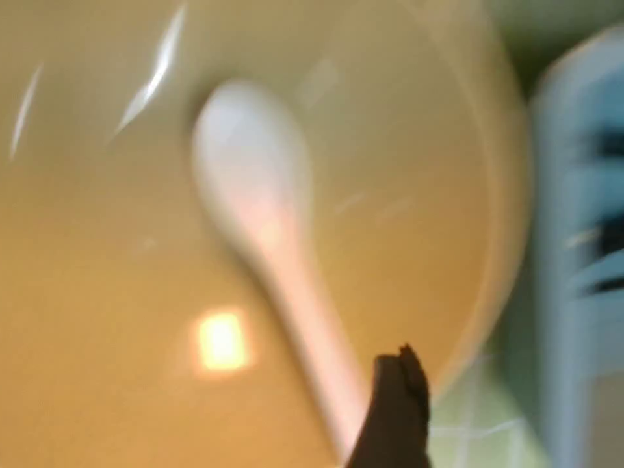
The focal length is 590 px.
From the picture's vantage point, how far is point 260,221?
9.67 inches

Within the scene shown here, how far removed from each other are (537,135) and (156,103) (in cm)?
14.5

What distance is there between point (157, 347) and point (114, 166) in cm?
7.4

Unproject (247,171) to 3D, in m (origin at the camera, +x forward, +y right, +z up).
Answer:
(0.241, -0.026, 0.025)

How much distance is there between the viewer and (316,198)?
0.805 feet

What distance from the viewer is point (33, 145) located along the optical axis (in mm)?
226

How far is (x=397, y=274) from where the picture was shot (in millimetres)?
235

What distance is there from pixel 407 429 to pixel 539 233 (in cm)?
15.6

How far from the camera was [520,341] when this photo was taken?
256mm

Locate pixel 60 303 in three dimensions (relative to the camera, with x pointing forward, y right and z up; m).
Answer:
(0.227, -0.096, -0.027)

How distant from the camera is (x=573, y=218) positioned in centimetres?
21.8

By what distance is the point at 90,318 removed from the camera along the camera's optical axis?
23.1 cm

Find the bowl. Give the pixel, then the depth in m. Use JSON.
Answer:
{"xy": [60, 260], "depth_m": 0.231}

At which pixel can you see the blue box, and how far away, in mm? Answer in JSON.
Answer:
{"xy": [567, 260], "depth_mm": 220}

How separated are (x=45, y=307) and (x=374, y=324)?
12.6 centimetres

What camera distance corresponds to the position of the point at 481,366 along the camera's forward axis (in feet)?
0.97
